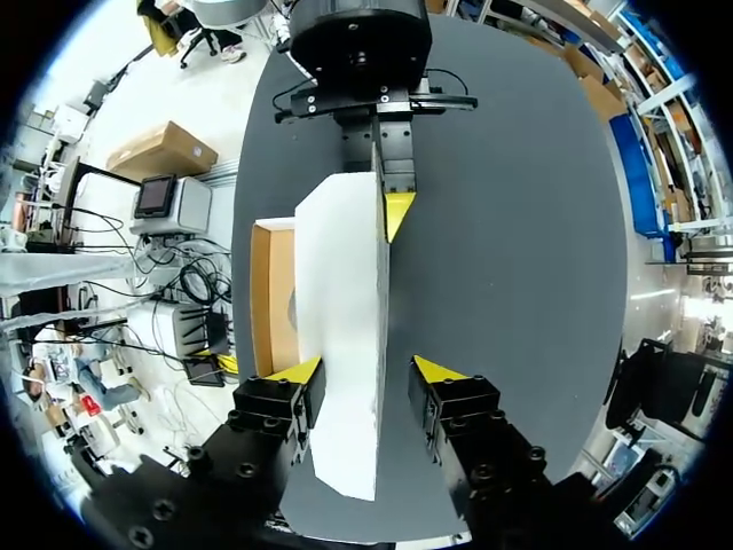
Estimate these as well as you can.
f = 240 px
Question: Which sits further from the lens, the spot at (237, 407) or the spot at (333, 228)?
Answer: spot at (333, 228)

Question: How far is the spot at (423, 461) from me, looking through this camera? (Unit: cm)
Answer: 28

Question: Report the depth value at the spot at (394, 93). (Unit: cm)
Answer: 12

Question: What depth would a depth sensor at the camera report for the spot at (422, 77)? (Unit: cm)
Answer: 11

